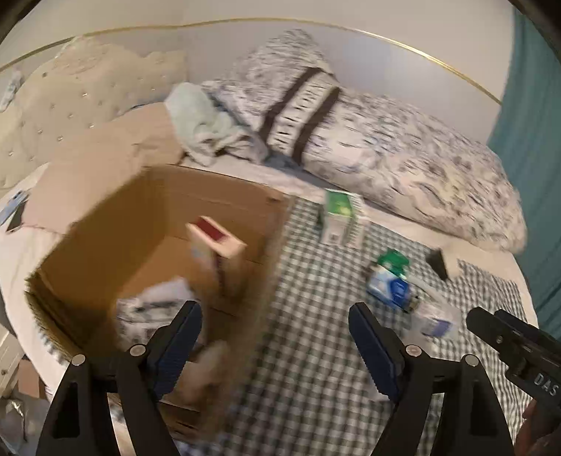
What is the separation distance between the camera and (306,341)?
0.915 ft

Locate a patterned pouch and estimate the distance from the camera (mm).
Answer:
(150, 305), 219 mm

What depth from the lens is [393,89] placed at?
2.997 ft

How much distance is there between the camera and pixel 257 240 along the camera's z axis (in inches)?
12.87

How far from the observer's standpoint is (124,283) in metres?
0.28

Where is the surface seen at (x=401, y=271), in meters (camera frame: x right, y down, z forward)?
(0.230, 0.079, 0.385)

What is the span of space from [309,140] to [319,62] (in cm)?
42.0

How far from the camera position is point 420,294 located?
1.209ft

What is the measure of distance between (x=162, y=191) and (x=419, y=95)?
4.042 ft

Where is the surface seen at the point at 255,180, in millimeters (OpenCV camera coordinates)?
(-65, -125, 587)

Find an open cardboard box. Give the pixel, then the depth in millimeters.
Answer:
(98, 227), 217 millimeters

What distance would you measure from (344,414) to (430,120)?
865 millimetres

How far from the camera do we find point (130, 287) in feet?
0.95

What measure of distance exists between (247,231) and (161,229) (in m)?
0.16

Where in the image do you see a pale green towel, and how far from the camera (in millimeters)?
(202,127), 569 millimeters

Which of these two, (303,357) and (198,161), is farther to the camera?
(198,161)

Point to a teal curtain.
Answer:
(542, 138)

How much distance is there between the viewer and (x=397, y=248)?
457 millimetres

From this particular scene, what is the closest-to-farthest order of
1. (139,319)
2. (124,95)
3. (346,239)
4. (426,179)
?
(139,319) < (346,239) < (426,179) < (124,95)

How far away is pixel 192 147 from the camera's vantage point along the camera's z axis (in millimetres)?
572

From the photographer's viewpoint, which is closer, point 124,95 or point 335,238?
point 335,238
